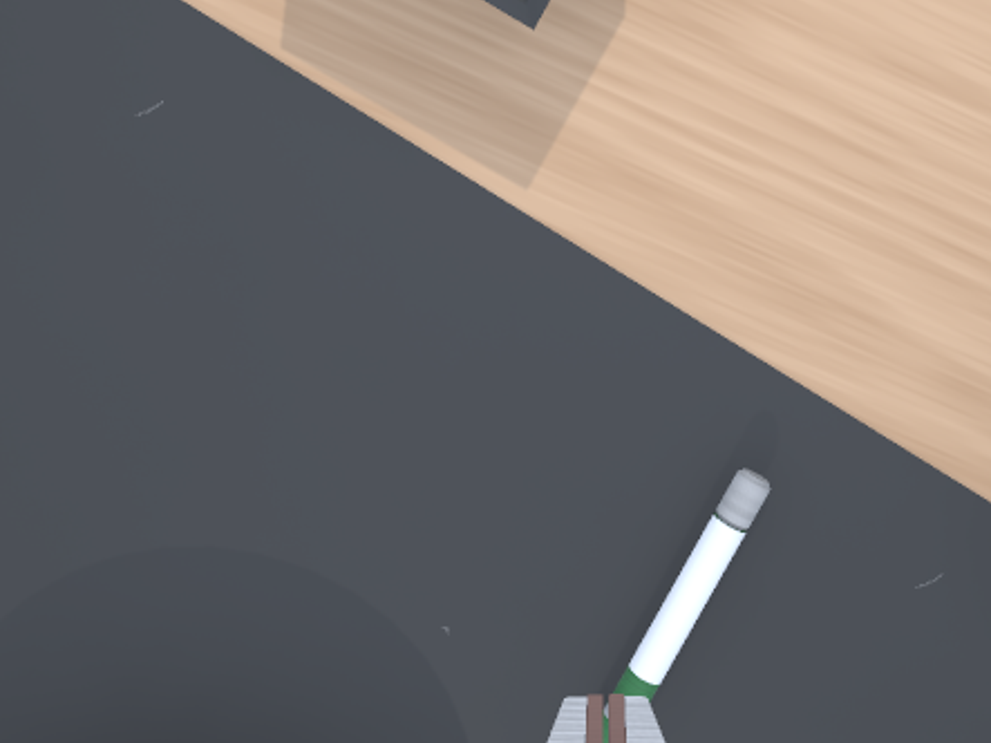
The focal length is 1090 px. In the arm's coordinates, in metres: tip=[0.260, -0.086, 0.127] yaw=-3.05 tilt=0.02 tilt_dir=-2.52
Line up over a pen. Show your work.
Pen: at (692, 589)
Where the gripper would land: (597, 527)
Error right in the picture ≈ 0.019 m
Error up in the picture ≈ -0.011 m
Picture right, in the arm's axes = (cos(yaw), sin(yaw)) = (cos(-3.05), sin(-3.05)) = (-0.996, -0.091)
Picture up, in the arm's axes = (-sin(yaw), cos(yaw)) = (0.091, -0.996)
Move = error right × picture right + error up × picture up = 0.019 × (-0.996, -0.091) + (-0.011) × (0.091, -0.996) = (-0.020, 0.009) m
New position = tip + move = (0.260, -0.086) + (-0.020, 0.009) = (0.240, -0.077) m
Distance to move = √((-0.020)² + 0.009²) = 0.022 m
Lined up before the move (within 0.02 m)? 0.022 ≥ 0.02, so no
